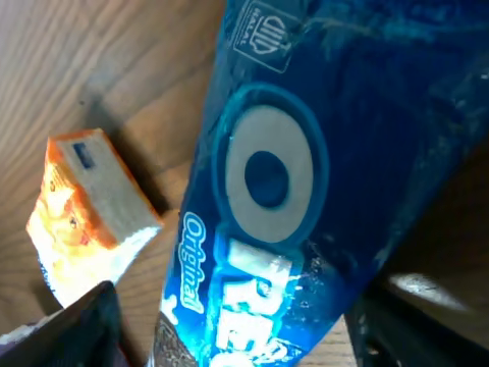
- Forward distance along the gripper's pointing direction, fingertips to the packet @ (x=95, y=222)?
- 3.0 centimetres
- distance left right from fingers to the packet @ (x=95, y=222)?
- Left: 4.6 centimetres
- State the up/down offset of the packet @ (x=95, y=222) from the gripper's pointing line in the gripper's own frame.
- Up: 0.8 centimetres
